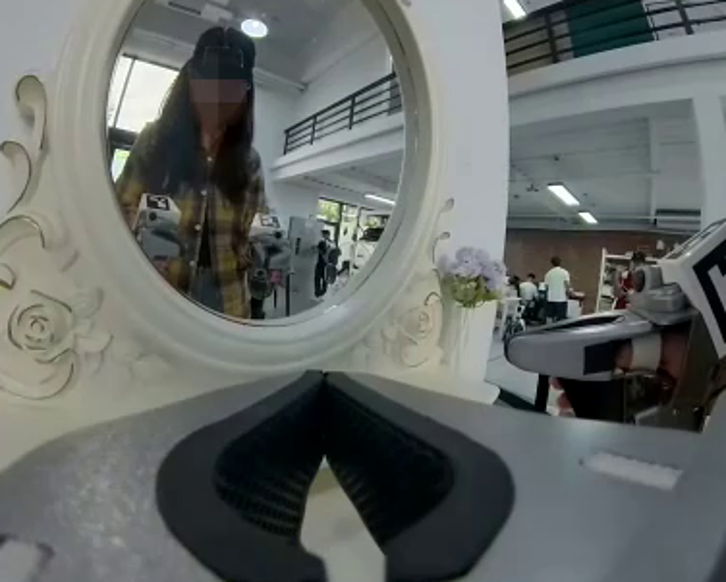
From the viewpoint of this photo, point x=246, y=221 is 32.9 cm away.
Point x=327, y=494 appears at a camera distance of 33.9 cm.
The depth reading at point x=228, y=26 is 24.3 cm.
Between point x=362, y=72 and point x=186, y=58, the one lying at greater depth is point x=362, y=72.
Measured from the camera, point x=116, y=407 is 24.2 cm away.
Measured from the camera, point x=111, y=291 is 21.1 cm away.
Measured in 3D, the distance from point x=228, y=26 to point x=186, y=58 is 8.0 cm.
